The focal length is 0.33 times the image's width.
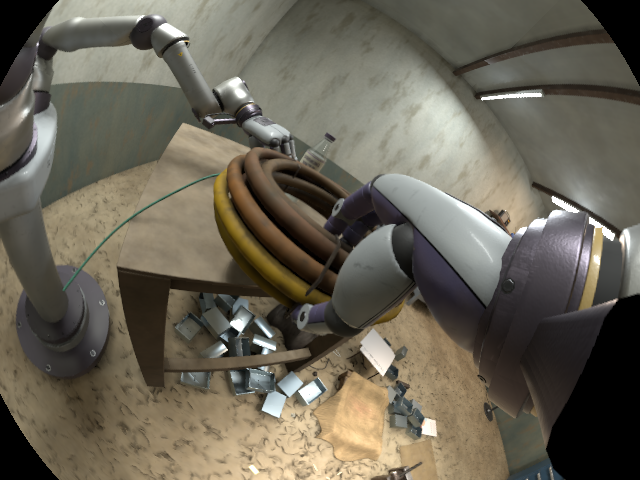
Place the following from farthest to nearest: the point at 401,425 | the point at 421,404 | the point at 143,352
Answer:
the point at 421,404 → the point at 401,425 → the point at 143,352

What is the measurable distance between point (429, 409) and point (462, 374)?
48.14 inches

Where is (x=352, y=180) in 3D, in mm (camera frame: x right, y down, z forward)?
(380, -696, 2418)

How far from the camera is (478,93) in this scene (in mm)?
1646

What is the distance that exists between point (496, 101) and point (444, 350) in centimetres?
315.6

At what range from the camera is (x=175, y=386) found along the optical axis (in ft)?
1.965

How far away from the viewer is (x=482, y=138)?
196.2 centimetres

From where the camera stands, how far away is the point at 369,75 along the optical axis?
5.957 ft

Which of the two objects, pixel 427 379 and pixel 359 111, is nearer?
pixel 427 379

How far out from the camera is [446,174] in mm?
2261

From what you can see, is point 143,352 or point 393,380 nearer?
point 143,352

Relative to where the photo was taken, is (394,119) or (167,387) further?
(394,119)

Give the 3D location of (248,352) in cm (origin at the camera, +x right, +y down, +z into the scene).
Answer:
(-34.9, 54.9, 90.5)

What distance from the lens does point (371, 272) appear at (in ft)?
0.270

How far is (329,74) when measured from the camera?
184.8 centimetres

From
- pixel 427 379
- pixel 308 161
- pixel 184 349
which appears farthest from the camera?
pixel 427 379

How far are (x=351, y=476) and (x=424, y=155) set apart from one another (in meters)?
2.936

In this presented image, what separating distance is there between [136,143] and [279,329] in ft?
5.993

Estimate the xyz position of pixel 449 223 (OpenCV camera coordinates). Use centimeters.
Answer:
(4.3, -0.5, 6.2)

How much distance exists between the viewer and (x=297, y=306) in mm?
155

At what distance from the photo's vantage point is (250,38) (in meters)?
1.446

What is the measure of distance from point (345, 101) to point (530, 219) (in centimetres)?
350.3

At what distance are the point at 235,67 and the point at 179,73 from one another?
2166mm
